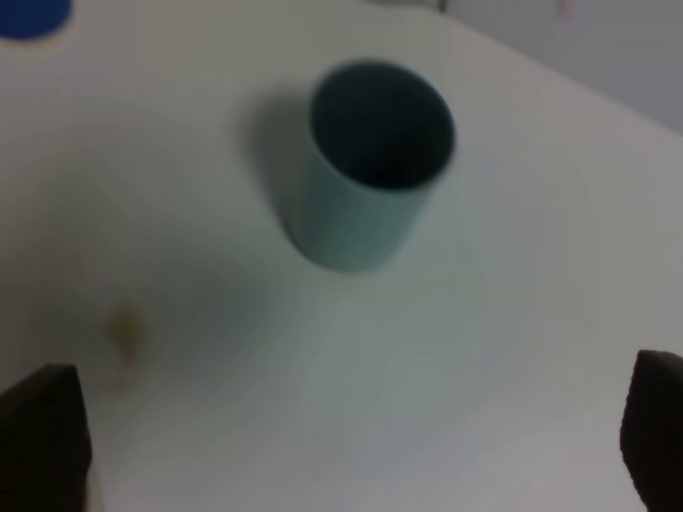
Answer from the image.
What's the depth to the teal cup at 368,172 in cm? That's 34.5 centimeters.
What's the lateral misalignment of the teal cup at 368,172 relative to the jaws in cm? Just about 1.2 centimeters right.
